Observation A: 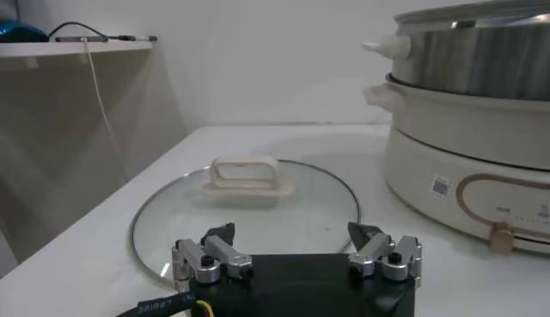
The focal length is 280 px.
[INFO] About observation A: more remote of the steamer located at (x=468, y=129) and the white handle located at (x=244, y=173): the white handle
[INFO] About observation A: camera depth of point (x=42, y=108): 30.9 inches
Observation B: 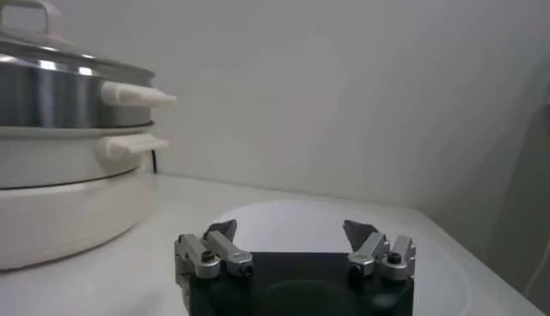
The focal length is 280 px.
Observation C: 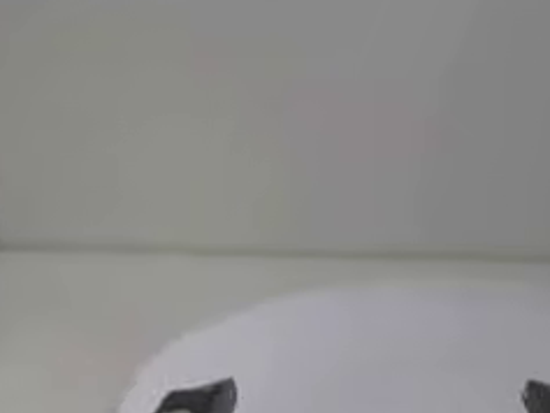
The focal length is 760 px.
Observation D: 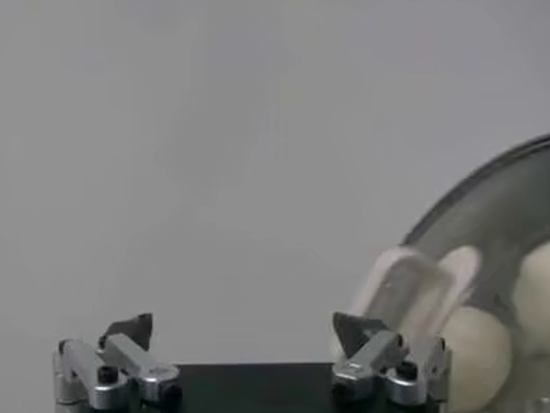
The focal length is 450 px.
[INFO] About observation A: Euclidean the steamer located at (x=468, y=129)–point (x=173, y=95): 25.7 inches
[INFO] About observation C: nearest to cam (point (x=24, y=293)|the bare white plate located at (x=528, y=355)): the bare white plate located at (x=528, y=355)
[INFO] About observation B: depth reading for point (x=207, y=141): 26.1 inches
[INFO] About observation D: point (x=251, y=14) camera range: 21.6 inches
